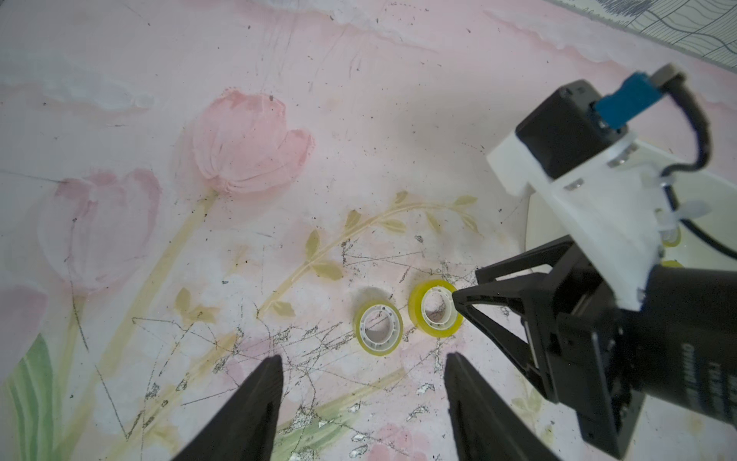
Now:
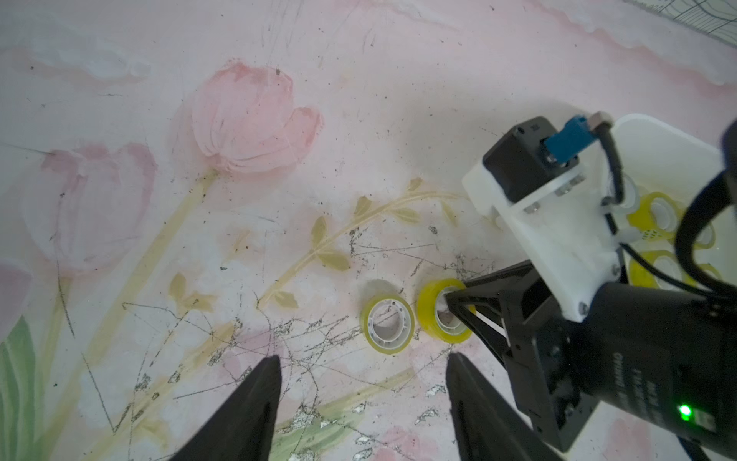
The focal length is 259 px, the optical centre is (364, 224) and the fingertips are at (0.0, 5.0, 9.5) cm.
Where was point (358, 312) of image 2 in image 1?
[351, 318]
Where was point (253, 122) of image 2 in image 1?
[249, 145]
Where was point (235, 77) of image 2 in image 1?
[232, 104]
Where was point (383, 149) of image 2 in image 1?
[371, 165]
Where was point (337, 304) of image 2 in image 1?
[331, 311]
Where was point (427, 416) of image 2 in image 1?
[418, 412]
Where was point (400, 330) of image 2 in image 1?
[390, 333]
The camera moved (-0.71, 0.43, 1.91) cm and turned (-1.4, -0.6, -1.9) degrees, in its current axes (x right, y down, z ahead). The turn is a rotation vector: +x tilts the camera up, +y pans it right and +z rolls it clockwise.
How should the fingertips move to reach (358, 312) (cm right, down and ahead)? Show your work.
In image 1: (351, 318)
Lens distortion: small
With the camera's turn undone = (351, 318) rotated by (1.4, 0.6, 1.9) degrees = (351, 310)
Parallax in x = 351 - 358 = -7 px, too small to triangulate
Depth by eye ≈ 21.9 cm
Right of the camera ≈ -0.5 cm
Down from the camera ≈ 6.9 cm
Offset = (right, down, depth) - fingertips = (-0.5, 6.9, 21.9) - (0.0, 5.0, 9.5) = (-0.5, 1.9, 12.4) cm
Between the fingers? no
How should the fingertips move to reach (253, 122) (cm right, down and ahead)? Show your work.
In image 1: (249, 145)
Lens distortion: small, but non-square pixels can throw off triangulation
Depth by eye ≈ 23.6 cm
Right of the camera ≈ -10.1 cm
Down from the camera ≈ -8.7 cm
Offset = (right, down, depth) - fingertips = (-10.1, -8.7, 23.6) - (0.0, 5.0, 9.5) = (-10.1, -13.7, 14.1) cm
Between the fingers? no
